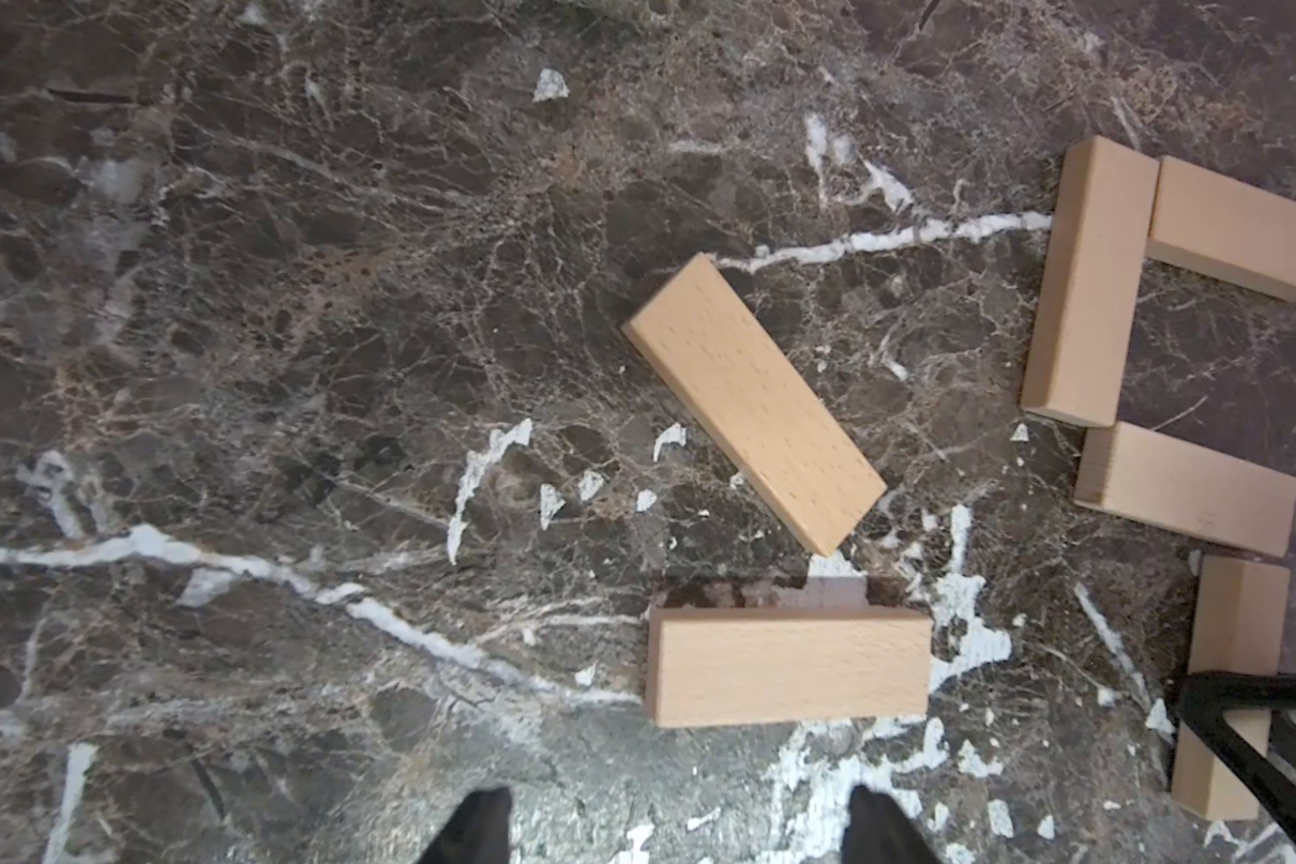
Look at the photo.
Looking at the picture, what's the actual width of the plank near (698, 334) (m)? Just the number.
0.032

